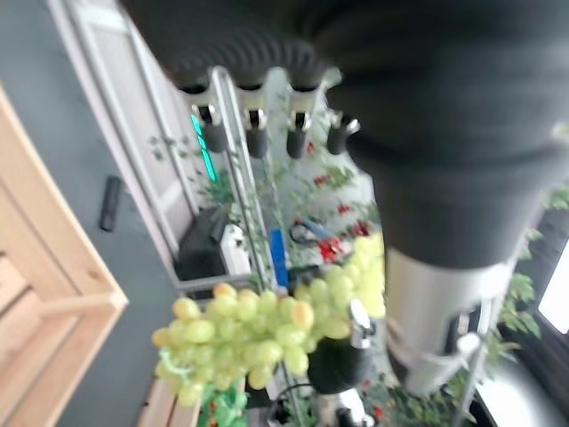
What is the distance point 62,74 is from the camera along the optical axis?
1.956 ft

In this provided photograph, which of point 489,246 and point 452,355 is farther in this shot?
point 452,355

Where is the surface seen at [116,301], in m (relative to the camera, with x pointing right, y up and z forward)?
(-0.272, -0.112, 0.435)

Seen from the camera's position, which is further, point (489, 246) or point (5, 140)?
point (5, 140)

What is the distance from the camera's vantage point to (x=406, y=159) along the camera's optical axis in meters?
0.062

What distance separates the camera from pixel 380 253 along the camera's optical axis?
31.0cm

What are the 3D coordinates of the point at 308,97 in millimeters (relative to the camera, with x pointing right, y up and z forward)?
(8, 64, 135)

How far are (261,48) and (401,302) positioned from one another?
3.39 inches

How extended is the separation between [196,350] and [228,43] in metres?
0.201

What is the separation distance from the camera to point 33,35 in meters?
0.524

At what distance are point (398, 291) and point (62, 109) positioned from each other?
0.760 m

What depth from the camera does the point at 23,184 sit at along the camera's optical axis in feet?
1.102

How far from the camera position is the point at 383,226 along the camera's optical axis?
3.25 inches

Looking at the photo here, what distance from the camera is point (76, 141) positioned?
23.88 inches

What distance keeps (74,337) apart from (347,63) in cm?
50.9

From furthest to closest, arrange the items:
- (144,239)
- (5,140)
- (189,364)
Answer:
(144,239) → (5,140) → (189,364)

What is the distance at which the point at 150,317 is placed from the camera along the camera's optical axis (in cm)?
77.7

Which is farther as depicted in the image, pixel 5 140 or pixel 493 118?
pixel 5 140

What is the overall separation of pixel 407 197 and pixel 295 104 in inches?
3.82

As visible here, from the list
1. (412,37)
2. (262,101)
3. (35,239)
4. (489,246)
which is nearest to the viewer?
(412,37)

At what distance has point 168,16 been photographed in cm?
6.8

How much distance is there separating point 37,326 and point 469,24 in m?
0.598

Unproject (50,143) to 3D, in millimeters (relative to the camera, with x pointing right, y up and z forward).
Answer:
(-463, 165, 536)
